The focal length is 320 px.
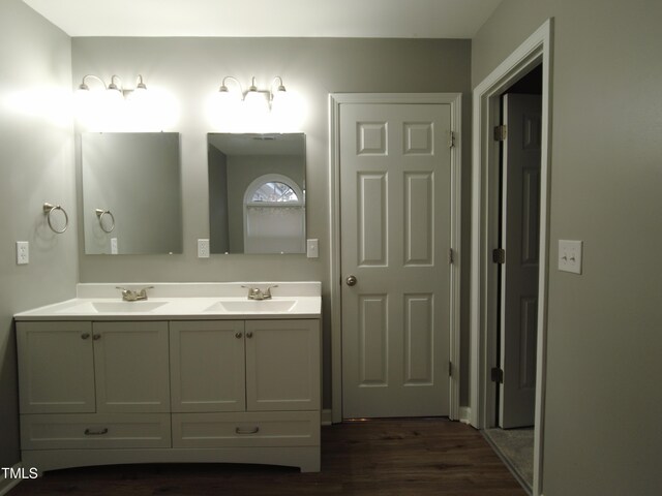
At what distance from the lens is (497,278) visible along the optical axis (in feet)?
6.68

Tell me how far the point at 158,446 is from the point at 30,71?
85.1 inches

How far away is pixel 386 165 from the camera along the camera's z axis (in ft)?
6.91

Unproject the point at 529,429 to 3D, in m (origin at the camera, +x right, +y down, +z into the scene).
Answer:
(1.28, 1.17, 2.09)

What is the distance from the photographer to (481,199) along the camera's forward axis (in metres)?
2.01

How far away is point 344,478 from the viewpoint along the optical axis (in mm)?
1704

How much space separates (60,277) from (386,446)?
2.24 meters

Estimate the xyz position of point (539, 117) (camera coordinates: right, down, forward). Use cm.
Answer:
(127, -80, 197)

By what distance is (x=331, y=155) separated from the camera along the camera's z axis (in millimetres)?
2096

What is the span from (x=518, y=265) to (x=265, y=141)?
1.78m

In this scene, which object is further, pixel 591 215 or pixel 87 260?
pixel 87 260

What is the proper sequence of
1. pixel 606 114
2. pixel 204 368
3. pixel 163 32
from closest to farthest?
pixel 606 114
pixel 204 368
pixel 163 32

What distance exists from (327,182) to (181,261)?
1.10 meters

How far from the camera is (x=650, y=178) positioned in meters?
0.94

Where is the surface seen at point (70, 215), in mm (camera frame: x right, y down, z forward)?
(-1670, -209, 2074)

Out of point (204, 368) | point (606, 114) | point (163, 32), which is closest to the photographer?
point (606, 114)

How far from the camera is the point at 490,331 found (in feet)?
6.72

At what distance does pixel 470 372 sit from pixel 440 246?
0.87m

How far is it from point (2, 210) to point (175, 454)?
1.54 m

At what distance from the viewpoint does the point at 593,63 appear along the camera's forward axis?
113 cm

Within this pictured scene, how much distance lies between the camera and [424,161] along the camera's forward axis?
2111 mm

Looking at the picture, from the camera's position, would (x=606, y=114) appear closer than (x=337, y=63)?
Yes

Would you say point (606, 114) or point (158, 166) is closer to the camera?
point (606, 114)
